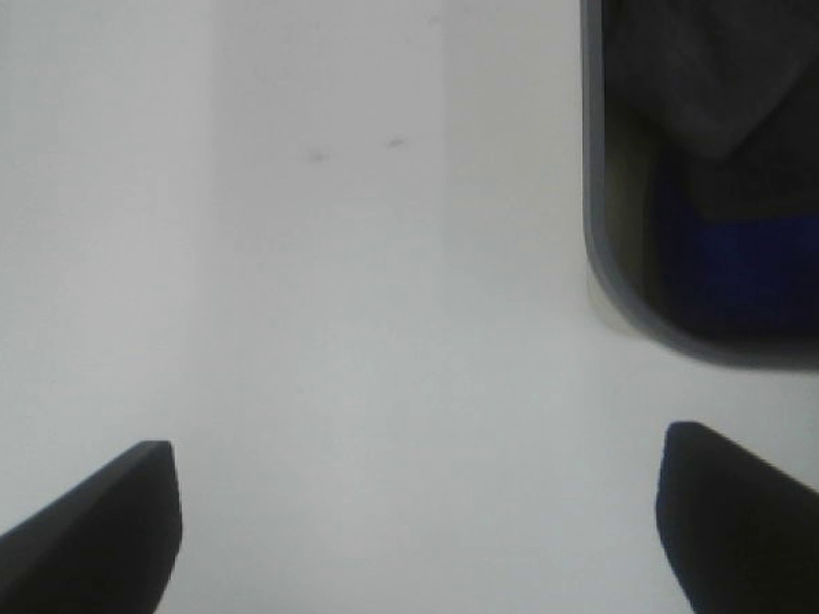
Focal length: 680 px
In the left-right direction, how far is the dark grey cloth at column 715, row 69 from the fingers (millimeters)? Right 175 millimeters
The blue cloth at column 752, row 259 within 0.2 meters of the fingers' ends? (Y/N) N
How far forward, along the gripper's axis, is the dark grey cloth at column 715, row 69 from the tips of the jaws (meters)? 0.297 meters
